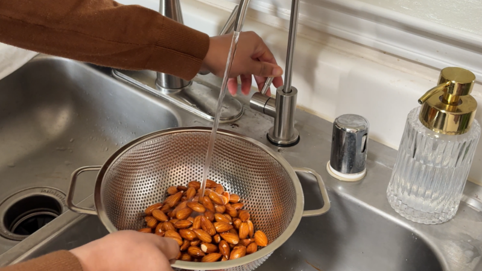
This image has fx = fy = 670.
Given the sink drain at pixel (28, 212) and the metal colander at pixel (183, 166), return the one farther from the camera.
=> The sink drain
From the camera, how far is the soap dispenser at pixel (436, 151)? Use centimeters.
=> About 69.2 cm
Estimate the camera's range to the pile of almonds at pixel (204, 223). Use centimeters.
=> About 72.8 cm
need distance the metal colander at pixel (183, 166) to the sink drain at pixel (28, 212)
Use centimeters.
=> About 26.8 cm
Along the viewing direction, how far away is the point at (417, 156)? Use centimeters.
=> About 70.5 cm
Please determine how far apart the pile of almonds at pixel (204, 223) and the soap dispenser at pixel (436, 151) are. Use centimeters.
=> About 25.4 cm
Guess how far the point at (418, 12) is from the lens. Use centimeters.
=> About 75.0 cm
